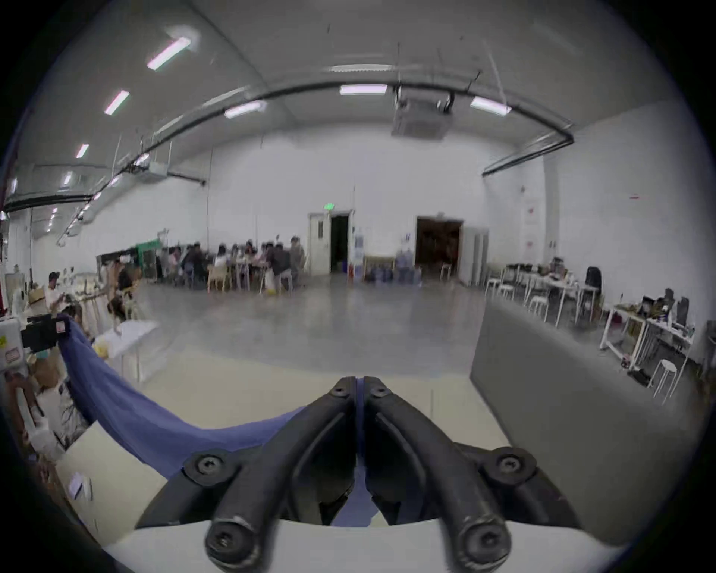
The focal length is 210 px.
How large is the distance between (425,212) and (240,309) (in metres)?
5.914

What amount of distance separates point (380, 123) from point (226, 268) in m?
6.479

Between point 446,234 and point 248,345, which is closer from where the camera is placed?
point 248,345

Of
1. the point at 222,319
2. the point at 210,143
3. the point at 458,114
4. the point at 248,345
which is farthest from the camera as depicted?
the point at 210,143

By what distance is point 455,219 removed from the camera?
630.9 centimetres

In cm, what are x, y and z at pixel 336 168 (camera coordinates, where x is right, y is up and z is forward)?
(-69.7, 388.4, 626.0)

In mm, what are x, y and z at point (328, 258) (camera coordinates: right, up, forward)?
(-977, 939, 7038)

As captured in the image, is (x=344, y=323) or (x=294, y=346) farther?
(x=344, y=323)

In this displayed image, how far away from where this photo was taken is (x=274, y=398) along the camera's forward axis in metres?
0.949

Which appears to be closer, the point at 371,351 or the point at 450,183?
the point at 371,351

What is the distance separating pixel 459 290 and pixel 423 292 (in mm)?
1297

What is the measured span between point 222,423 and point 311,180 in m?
7.101

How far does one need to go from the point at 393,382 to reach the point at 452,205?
668.2cm

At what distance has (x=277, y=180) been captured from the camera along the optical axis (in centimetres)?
643.5

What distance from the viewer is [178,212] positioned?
6883 mm

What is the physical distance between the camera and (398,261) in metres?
6.351

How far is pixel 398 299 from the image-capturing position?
4.936m

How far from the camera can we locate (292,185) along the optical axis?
6458mm

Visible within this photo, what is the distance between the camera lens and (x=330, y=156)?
6174mm

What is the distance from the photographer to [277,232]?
6.811m

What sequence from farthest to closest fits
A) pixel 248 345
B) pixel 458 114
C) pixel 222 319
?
pixel 458 114 > pixel 222 319 > pixel 248 345

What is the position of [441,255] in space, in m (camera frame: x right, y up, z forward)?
(2.907, 1.075, 6.960)

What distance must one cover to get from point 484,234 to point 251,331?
617.9cm
